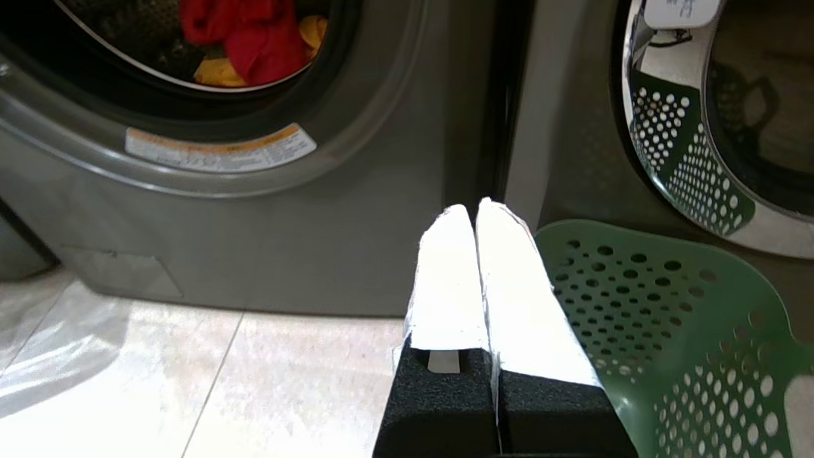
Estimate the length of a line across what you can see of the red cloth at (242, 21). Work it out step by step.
True span ≈ 15.0 cm
Endpoints: (184, 34), (294, 11)
Span in the image = √((294 - 184)² + (34 - 11)²) = 112 px
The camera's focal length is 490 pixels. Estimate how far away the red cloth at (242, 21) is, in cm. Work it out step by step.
Distance from the camera = focal length · true span / span in the image = 490 · 15.0 / 112 = 65.6 cm
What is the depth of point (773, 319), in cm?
50.3
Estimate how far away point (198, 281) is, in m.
0.77
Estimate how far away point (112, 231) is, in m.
0.69
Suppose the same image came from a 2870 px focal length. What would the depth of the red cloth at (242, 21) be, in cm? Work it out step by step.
Distance from the camera = focal length · true span / span in the image = 2870 · 15.0 / 112 = 384.4 cm
